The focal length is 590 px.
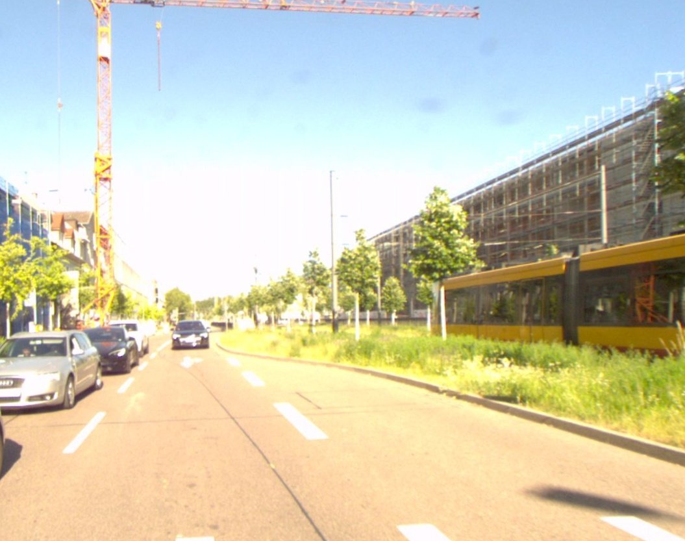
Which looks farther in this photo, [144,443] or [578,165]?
[578,165]

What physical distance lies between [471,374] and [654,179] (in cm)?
416

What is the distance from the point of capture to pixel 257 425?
29.4 ft

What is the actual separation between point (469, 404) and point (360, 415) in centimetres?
180

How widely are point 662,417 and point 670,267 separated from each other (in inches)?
333

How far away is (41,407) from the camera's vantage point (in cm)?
876

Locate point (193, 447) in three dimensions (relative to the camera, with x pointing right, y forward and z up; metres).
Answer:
(-1.96, 7.34, -2.31)

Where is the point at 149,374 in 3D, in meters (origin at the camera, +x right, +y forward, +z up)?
(-5.81, 16.77, -3.08)

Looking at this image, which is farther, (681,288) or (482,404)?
(681,288)

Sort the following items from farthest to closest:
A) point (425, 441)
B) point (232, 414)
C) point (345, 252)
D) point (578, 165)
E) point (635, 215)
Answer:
point (578, 165) > point (635, 215) > point (345, 252) > point (232, 414) > point (425, 441)

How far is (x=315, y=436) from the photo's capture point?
26.8 ft

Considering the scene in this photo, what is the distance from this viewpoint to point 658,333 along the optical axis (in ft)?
53.1

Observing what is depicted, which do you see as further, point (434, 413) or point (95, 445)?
point (434, 413)

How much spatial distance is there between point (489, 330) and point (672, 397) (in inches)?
644

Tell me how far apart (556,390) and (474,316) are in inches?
650

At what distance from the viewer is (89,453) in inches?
266

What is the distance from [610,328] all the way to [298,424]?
11735 millimetres

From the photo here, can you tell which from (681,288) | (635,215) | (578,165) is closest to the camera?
(681,288)

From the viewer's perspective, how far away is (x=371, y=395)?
12333 mm

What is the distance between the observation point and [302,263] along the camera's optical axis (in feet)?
127

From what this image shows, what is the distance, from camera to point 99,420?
30.1ft

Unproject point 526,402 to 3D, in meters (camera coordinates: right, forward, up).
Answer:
(2.69, 10.13, -2.09)

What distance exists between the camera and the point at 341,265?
2878 centimetres
